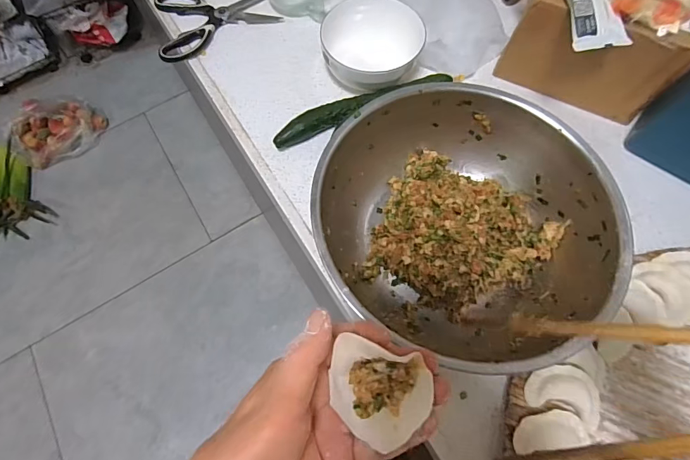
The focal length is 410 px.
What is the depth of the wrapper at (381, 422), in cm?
22.1
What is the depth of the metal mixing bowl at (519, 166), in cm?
40.5
